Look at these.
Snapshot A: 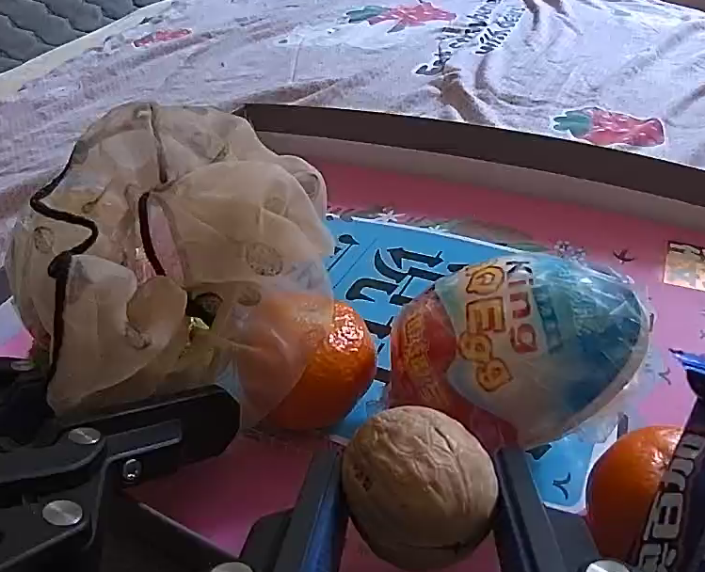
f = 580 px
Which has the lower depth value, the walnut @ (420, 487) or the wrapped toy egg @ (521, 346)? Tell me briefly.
The walnut is nearer.
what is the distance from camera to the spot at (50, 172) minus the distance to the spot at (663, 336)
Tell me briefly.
15.4 centimeters more distance.
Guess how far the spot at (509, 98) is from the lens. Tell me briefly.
Approximately 36.6 centimeters.
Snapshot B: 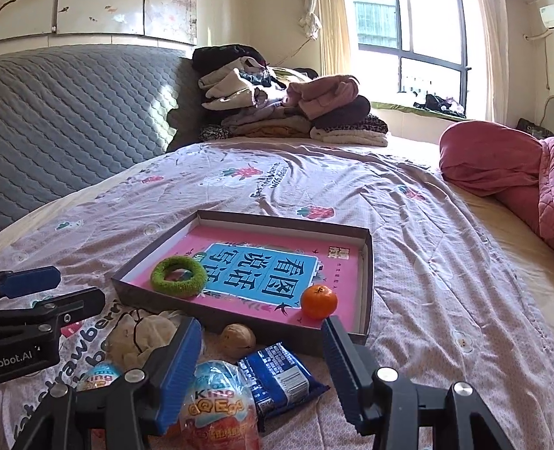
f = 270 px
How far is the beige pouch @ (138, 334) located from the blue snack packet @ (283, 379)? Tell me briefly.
My estimate is 12.7 centimeters.
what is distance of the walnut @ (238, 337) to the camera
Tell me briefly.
22.0 centimeters or so.
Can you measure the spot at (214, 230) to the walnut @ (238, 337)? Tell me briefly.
I get 26.9 centimeters.
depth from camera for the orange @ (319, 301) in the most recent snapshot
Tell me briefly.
Depth: 25.9 centimeters.
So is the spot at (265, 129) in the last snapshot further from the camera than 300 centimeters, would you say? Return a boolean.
false
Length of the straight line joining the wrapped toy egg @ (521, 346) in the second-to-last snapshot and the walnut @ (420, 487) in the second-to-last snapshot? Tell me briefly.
About 4.3 centimeters apart.
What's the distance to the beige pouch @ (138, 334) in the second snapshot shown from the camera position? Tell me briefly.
Roughly 19.5 centimeters.
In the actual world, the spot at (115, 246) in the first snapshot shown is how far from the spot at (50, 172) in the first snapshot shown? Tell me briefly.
It's about 26.1 centimeters.
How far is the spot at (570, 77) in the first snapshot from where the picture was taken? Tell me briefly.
Around 39.2 centimeters.
